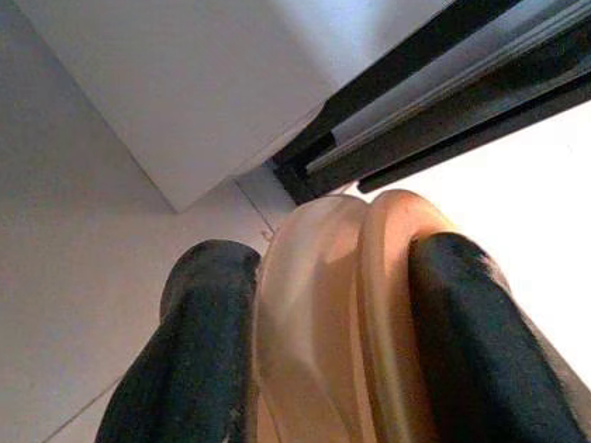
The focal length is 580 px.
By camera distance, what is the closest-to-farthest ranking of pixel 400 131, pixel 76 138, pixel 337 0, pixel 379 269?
pixel 379 269
pixel 337 0
pixel 400 131
pixel 76 138

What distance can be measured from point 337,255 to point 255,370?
0.085ft

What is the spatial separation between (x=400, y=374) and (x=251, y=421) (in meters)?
0.020

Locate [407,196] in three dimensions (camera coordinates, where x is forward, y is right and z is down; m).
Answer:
(0.111, 0.021, -0.005)

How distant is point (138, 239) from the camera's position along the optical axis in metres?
0.673

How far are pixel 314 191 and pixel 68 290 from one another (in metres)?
0.313

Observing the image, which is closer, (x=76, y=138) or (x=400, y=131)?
(x=400, y=131)

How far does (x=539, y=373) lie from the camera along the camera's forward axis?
0.064 meters

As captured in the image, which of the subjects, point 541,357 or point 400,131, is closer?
point 541,357

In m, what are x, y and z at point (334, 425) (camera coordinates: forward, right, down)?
(0.073, 0.005, 0.026)

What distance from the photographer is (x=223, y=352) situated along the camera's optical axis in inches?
2.79

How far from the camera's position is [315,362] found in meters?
0.077

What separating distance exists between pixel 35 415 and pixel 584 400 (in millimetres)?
637

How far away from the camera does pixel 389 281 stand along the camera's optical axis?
0.281ft

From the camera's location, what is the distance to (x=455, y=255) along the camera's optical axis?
3.41 inches

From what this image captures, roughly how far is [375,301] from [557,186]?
105.4 cm

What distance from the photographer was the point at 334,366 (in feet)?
0.254

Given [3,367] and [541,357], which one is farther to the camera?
[3,367]

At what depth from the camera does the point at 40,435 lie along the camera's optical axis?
59.0 cm

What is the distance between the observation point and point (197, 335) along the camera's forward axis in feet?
0.237

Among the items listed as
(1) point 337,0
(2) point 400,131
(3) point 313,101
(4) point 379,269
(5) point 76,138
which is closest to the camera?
(4) point 379,269

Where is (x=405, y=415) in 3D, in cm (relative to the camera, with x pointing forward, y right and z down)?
(7.0, 1.4, 2.4)

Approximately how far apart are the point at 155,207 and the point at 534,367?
655mm
